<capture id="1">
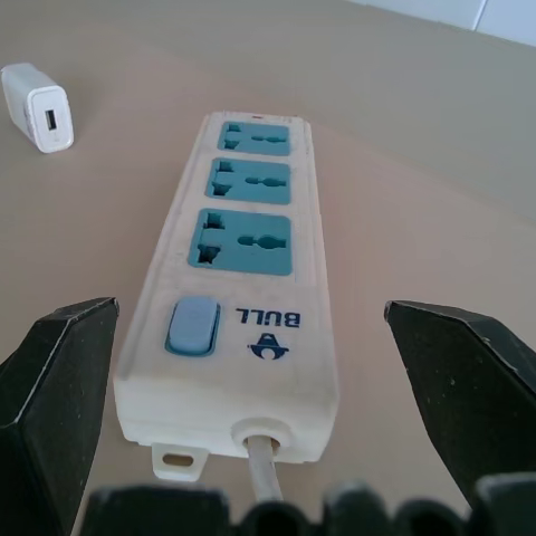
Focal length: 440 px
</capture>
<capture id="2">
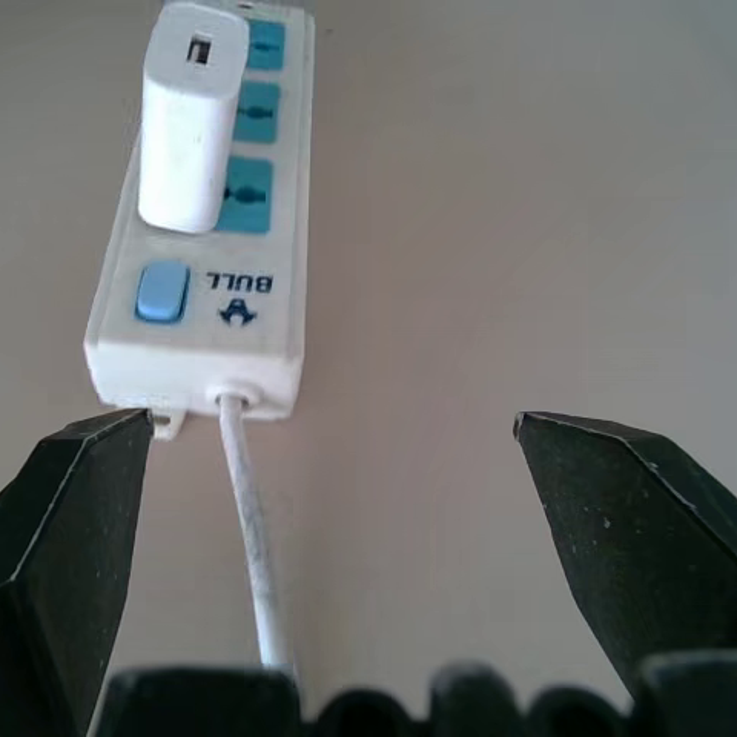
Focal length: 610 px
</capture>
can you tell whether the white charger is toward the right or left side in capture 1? left
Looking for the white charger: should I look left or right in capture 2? left
